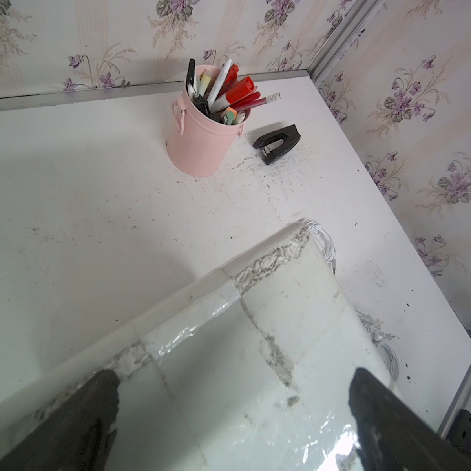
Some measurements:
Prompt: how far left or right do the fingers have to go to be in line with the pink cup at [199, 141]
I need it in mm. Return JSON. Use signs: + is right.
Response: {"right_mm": -44}

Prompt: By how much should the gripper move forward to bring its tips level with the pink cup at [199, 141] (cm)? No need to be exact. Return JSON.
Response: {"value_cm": 31}

